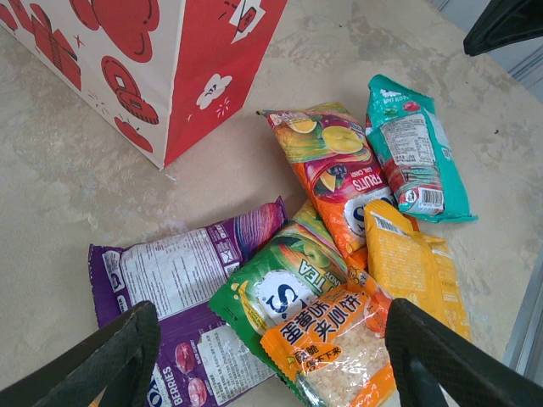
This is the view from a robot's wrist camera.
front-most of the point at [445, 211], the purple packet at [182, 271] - The purple packet at [182, 271].
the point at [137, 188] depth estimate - 26.9 cm.
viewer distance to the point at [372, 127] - 33.5 cm.
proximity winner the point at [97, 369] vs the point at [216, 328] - The point at [97, 369].
